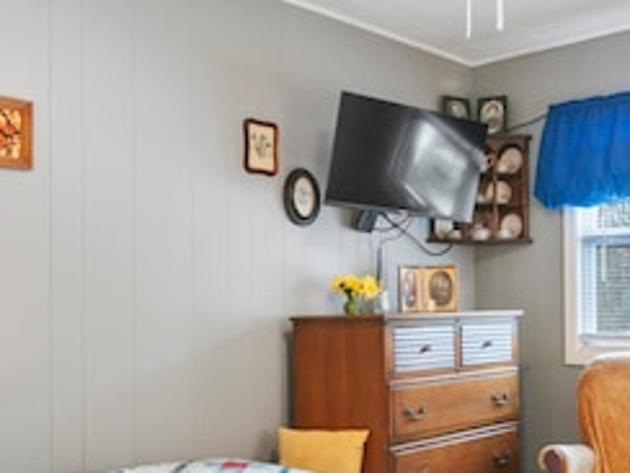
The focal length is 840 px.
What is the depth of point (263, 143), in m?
3.63
